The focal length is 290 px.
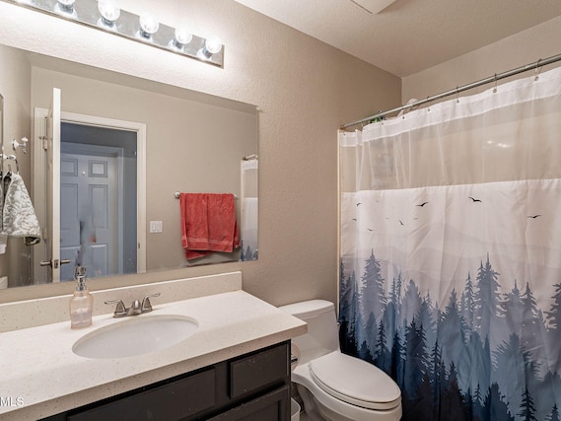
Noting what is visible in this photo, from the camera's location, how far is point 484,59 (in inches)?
81.5

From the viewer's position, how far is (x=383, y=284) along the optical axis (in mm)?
1848

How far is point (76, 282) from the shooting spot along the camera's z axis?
3.81 ft

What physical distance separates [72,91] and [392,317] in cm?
202

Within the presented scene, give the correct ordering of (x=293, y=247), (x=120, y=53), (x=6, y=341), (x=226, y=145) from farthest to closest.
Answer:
(x=293, y=247) > (x=226, y=145) > (x=120, y=53) > (x=6, y=341)

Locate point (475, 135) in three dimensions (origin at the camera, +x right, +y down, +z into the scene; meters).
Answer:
(0.93, -0.36, 1.42)

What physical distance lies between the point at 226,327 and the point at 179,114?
39.9 inches

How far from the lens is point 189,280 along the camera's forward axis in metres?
1.40

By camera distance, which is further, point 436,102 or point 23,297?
point 436,102

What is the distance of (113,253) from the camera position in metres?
1.24

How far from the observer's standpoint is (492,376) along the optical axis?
1.38 metres

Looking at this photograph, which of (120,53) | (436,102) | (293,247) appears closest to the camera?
(120,53)

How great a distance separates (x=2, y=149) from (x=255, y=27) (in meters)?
1.36

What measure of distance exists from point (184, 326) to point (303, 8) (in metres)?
1.76

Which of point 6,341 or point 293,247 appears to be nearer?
point 6,341

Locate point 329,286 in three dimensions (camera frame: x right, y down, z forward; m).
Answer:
(0.34, 0.53, 2.04)

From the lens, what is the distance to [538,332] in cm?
125

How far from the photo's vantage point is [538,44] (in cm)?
184

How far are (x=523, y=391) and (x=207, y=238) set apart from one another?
157 cm

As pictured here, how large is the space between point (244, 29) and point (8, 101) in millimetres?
1162

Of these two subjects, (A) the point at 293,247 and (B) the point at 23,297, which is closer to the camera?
(B) the point at 23,297

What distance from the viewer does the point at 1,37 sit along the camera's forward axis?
3.39 feet

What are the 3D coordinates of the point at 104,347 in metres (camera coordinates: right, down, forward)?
(-0.66, 0.51, 1.05)
